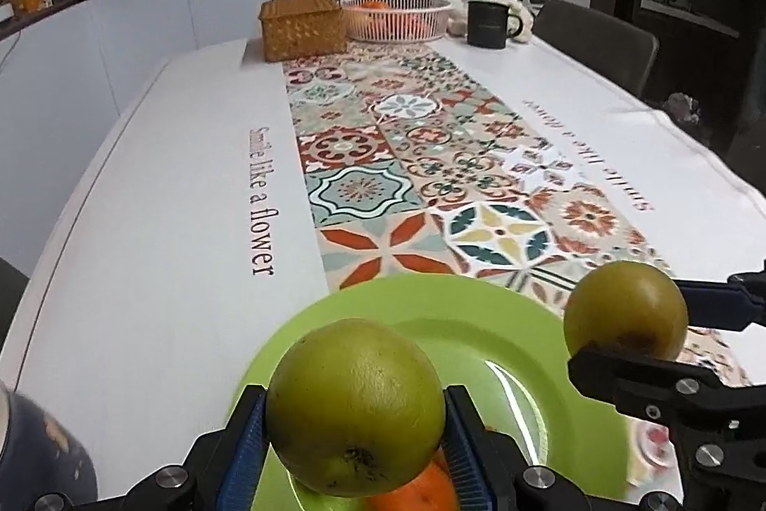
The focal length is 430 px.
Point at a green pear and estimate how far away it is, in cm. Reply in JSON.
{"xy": [355, 404], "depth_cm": 9.5}
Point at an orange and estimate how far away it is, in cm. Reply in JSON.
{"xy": [411, 501], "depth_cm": 16.9}
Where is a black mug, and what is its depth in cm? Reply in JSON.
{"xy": [488, 24], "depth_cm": 72.0}
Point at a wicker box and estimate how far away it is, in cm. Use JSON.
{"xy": [300, 24], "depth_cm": 69.1}
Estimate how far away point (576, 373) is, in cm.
13.0
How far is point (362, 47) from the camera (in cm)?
77.1
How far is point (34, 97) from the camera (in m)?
0.949
